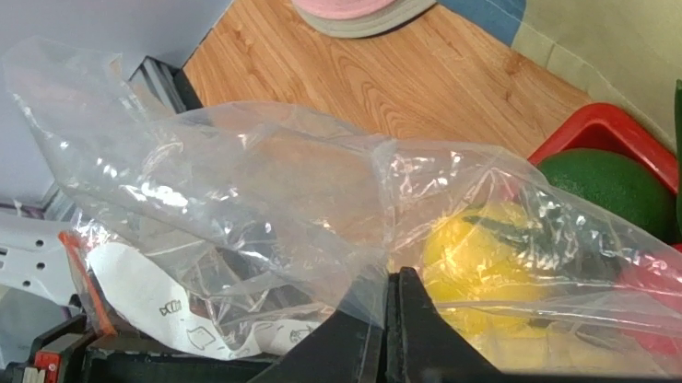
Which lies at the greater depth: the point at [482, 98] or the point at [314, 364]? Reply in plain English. It's the point at [482, 98].
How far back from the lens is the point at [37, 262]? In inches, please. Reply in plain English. 19.5 in or so.
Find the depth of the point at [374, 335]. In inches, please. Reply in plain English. Maybe 3.8 in.
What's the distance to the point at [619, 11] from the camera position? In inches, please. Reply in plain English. Roughly 12.2 in from the viewpoint.
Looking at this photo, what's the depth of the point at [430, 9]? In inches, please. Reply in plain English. Looks like 20.9 in.
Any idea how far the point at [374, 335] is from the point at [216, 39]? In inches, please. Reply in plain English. Best guess: 26.1 in.
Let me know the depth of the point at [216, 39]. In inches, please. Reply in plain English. The point at [216, 39] sits about 28.0 in away.
